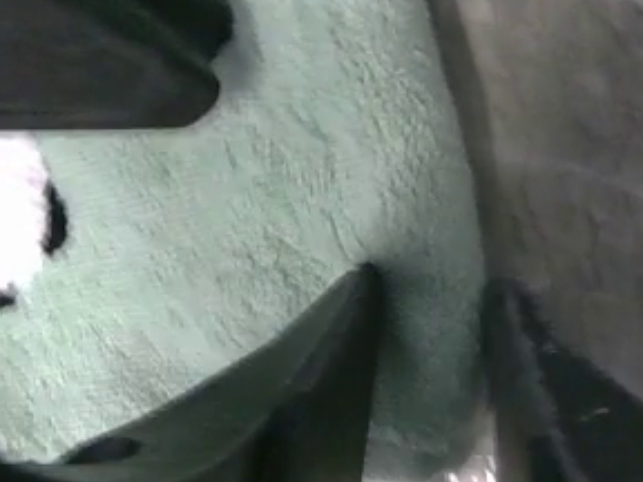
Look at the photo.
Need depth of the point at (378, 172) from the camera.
14.9 centimetres
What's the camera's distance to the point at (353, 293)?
13.5 centimetres
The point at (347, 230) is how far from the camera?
15.5 centimetres
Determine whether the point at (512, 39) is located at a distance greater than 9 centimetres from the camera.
yes
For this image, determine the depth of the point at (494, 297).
14.3 centimetres
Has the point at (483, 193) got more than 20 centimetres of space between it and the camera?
no
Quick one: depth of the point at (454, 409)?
15.5 centimetres
